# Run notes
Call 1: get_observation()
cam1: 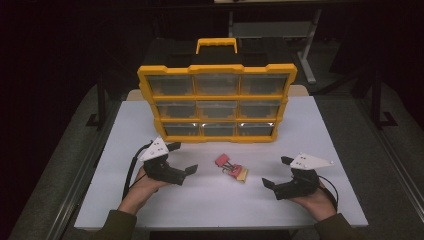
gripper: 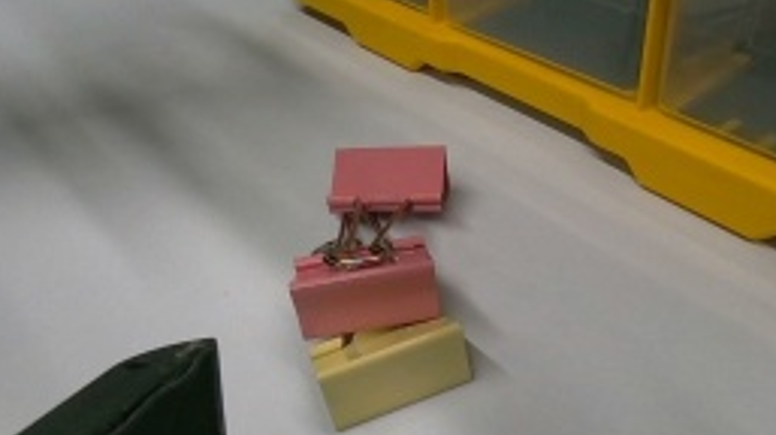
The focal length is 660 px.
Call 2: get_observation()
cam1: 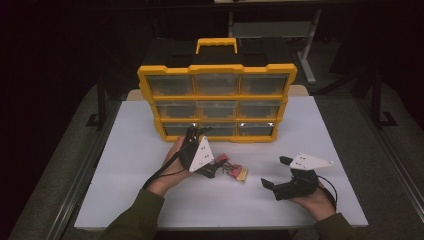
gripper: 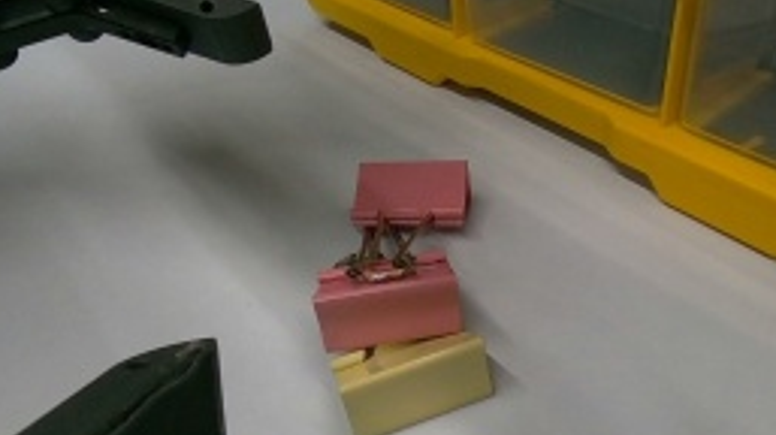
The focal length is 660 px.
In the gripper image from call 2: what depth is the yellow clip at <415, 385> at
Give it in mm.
181mm.

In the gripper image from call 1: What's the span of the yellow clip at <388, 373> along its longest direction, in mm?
41mm.

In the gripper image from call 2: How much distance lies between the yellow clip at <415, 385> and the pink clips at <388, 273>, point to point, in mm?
36mm.

